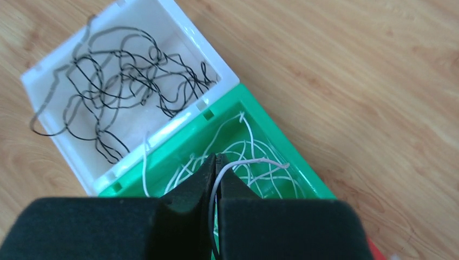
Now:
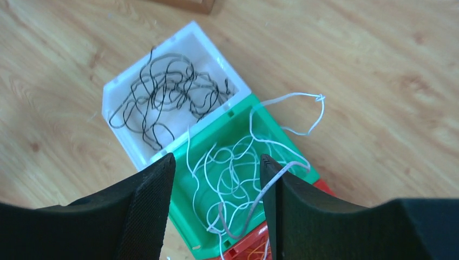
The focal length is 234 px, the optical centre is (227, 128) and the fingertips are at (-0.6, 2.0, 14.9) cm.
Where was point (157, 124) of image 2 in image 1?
[112, 127]
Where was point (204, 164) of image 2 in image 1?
[177, 182]
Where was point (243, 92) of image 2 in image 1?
[227, 82]
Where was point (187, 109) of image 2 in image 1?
[155, 104]
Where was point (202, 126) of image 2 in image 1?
[166, 135]
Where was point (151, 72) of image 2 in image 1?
[92, 54]
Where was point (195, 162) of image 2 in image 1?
[165, 180]
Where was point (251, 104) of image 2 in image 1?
[239, 98]
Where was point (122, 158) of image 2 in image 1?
[71, 173]
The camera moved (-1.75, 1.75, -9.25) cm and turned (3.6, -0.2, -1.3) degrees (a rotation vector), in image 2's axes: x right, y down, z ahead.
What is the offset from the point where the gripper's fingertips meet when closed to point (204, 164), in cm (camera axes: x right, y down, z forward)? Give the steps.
In image 1: (177, 182)
Lens distortion: small
With the camera's turn undone = (177, 182) rotated by (-3.6, 0.2, 1.3) degrees = (176, 197)
Parallax in y = 197 - 164 = 33 px
Pixels from centre = 197 - 128 = 69 px
Depth = (focal length * move down - pixels from centre * move ahead) / parallax = (234 * 1.75 - 69 * (-9.25)) / 33 = (409.5 - (-638.25)) / 33 = 1047.75 / 33 = 31.8 cm
Right of the camera = (x - centre x) * depth / focal length = (204 - 227) * 31.8 / 234 = -3.1 cm
Down from the camera = (y - centre y) * depth / focal length = (164 - 128) * 31.8 / 234 = 4.9 cm
Offset = (right, down, depth) - fingertips = (-3.1, 4.9, 31.8) - (-0.6, 2.0, 14.9) = (-2.5, 2.9, 16.9) cm
Between the fingers? no
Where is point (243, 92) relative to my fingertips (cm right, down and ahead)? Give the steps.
In image 1: (227, 82)
Lens distortion: small
With the camera's turn undone = (227, 82) rotated by (-3.6, 0.2, 1.3) degrees = (229, 97)
Parallax in x = 229 - 243 = -14 px
Pixels from centre = 229 - 227 = 2 px
Depth = (focal length * move right - pixels from centre * move ahead) / parallax = (234 * (-1.75) - 2 * (-9.25)) / (-14) = (-409.5 - (-18.5)) / (-14) = -391 / (-14) = 27.9 cm
Right of the camera = (x - centre x) * depth / focal length = (243 - 227) * 27.9 / 234 = 1.9 cm
Down from the camera = (y - centre y) * depth / focal length = (92 - 128) * 27.9 / 234 = -4.3 cm
Offset = (right, down, depth) - fingertips = (1.9, -4.3, 27.9) - (-0.6, 2.0, 14.9) = (2.5, -6.3, 13.0) cm
Between the fingers? no
